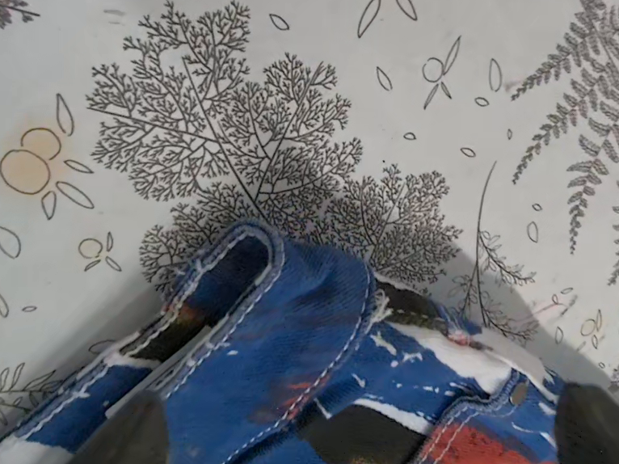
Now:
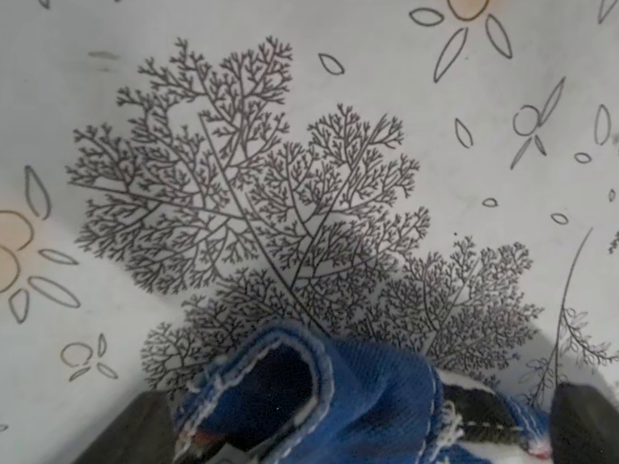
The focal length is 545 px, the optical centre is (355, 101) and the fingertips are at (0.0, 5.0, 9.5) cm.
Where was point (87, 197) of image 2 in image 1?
[100, 120]
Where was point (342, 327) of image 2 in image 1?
[297, 237]
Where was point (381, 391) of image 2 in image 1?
[325, 275]
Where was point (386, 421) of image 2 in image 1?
[329, 298]
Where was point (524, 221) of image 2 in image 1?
[439, 153]
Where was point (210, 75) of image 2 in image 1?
[190, 28]
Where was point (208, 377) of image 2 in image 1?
[191, 263]
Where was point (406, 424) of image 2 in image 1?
[344, 301]
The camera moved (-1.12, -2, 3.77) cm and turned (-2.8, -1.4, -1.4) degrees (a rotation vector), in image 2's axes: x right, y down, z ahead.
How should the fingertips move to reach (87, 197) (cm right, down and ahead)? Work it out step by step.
In image 1: (100, 120)
Lens distortion: small
Without the rotation = (100, 120) rotated by (2.8, 1.4, 1.4) degrees = (116, 87)
Parallax in y = 87 - 197 = -110 px
Pixels from centre = 87 - 101 = -14 px
Depth = (focal length × move down - pixels from centre × move ahead) / parallax = (545 × (-2) - (-14) × 3.77) / (-110) = (-1090 - (-52.78)) / (-110) = -1037.22 / (-110) = 9.4 cm
Right of the camera = (x - centre x) × depth / focal length = (87 - 355) × 9.4 / 545 = -4.6 cm
Down from the camera = (y - centre y) × depth / focal length = (197 - 101) × 9.4 / 545 = 1.7 cm
From the fingertips = (right, down, depth) - fingertips = (-4.6, 1.7, 9.4) - (0.0, 5.0, 9.5) = (-4.6, -3.3, -0.1) cm
Between the fingers? no
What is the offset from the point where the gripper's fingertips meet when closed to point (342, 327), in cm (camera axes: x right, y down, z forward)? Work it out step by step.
In image 1: (297, 237)
Lens distortion: small
Without the rotation = (297, 237) rotated by (2.8, 1.4, 1.4) degrees = (308, 207)
Parallax in y = 207 - 327 = -120 px
Pixels from centre = 207 - 101 = 106 px
Depth = (focal length × move down - pixels from centre × move ahead) / parallax = (545 × (-2) - 106 × 3.77) / (-120) = (-1090 - 399.62) / (-120) = -1489.62 / (-120) = 12.4 cm
Right of the camera ≈ -0.3 cm
Down from the camera ≈ 4.8 cm
From the fingertips = (right, down, depth) - fingertips = (-0.3, 4.8, 12.4) - (0.0, 5.0, 9.5) = (-0.3, -0.2, 2.9) cm
Between the fingers? no
